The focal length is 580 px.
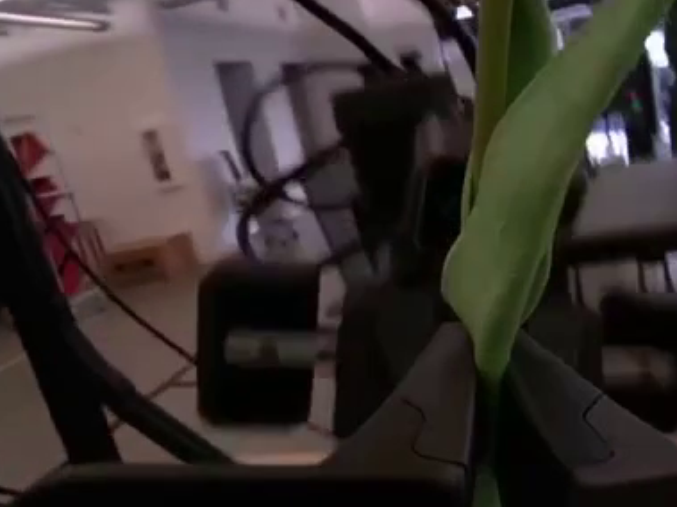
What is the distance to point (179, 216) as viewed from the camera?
18.245 ft

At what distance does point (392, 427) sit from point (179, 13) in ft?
19.392

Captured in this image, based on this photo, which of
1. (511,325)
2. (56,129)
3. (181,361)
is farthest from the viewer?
(56,129)

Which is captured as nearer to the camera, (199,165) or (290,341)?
(290,341)

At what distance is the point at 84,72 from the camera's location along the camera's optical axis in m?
5.156

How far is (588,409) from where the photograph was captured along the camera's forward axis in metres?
0.066

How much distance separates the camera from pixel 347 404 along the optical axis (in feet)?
0.591

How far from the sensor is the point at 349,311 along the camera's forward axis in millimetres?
185

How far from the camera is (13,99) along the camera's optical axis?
5000 mm

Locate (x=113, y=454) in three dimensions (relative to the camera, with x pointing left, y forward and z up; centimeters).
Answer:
(21.0, 58.9, -19.1)

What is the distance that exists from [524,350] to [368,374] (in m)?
0.094

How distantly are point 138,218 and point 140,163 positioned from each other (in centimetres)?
48.7

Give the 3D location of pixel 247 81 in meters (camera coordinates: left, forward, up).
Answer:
(0.841, 5.696, 1.643)

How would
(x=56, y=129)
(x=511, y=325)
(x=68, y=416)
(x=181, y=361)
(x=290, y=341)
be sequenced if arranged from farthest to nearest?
1. (x=56, y=129)
2. (x=181, y=361)
3. (x=68, y=416)
4. (x=290, y=341)
5. (x=511, y=325)

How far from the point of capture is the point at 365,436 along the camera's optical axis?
2.54 inches

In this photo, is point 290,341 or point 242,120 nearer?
point 290,341

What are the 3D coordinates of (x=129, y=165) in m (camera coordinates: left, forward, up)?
(1.787, 5.367, 0.773)

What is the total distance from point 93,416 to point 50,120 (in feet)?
16.934

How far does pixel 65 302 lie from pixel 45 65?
5.189 m

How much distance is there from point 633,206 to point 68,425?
2.850 feet

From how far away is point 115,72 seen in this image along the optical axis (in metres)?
5.230

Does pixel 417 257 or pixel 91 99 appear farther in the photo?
pixel 91 99

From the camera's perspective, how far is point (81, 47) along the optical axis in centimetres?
512.6
